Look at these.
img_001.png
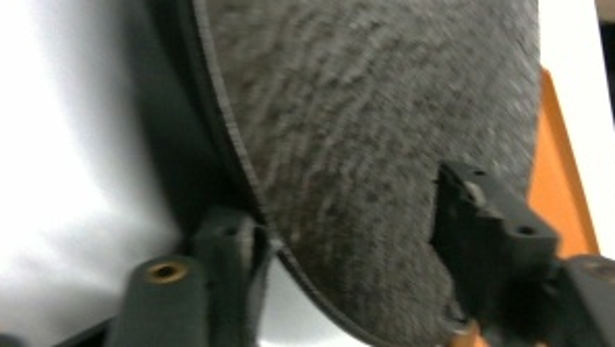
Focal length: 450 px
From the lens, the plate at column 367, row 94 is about 5.4 inches away.
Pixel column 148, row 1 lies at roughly 3.4 inches from the camera.
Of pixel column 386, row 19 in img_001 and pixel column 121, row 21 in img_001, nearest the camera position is pixel column 121, row 21 in img_001.
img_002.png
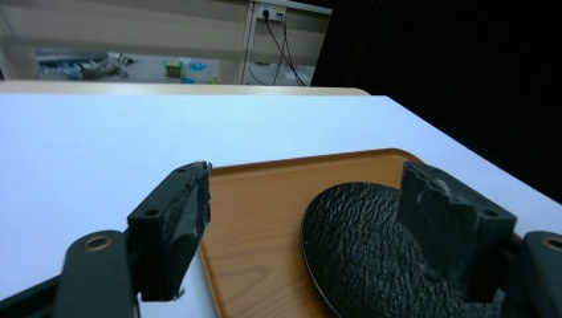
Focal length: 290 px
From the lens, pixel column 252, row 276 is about 10.1 inches away.
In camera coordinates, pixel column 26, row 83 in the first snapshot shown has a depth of 2.8 inches.
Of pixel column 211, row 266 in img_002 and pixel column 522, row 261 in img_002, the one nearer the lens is pixel column 522, row 261 in img_002.
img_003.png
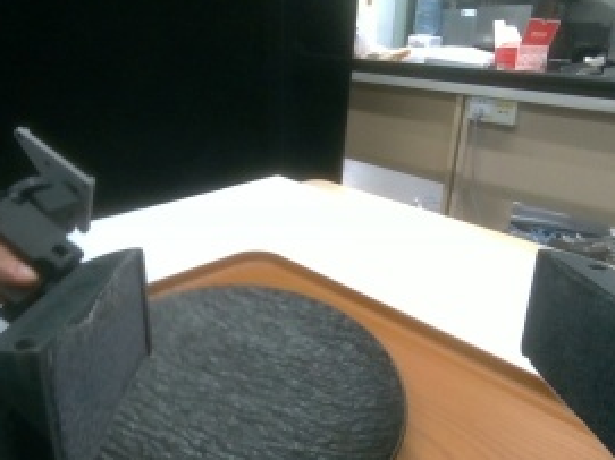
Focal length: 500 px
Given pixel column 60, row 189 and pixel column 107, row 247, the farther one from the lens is pixel column 107, row 247.
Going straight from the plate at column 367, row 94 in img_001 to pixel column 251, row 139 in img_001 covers 2.0 inches.
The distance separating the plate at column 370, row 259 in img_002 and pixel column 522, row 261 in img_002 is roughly 9.7 inches.
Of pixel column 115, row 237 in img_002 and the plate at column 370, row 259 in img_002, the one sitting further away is the plate at column 370, row 259 in img_002.
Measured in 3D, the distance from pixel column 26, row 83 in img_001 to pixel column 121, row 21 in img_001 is 0.8 inches.
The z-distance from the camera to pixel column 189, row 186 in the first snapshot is 3.4 inches.
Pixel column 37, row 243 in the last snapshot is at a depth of 12.2 inches.
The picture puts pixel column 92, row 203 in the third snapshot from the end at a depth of 3.1 inches.
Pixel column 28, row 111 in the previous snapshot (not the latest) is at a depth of 14.8 inches.
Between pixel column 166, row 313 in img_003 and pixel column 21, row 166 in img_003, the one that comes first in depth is pixel column 166, row 313 in img_003.
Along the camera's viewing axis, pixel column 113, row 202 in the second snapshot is 11.4 inches out.
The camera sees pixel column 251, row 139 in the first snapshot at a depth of 4.0 inches.
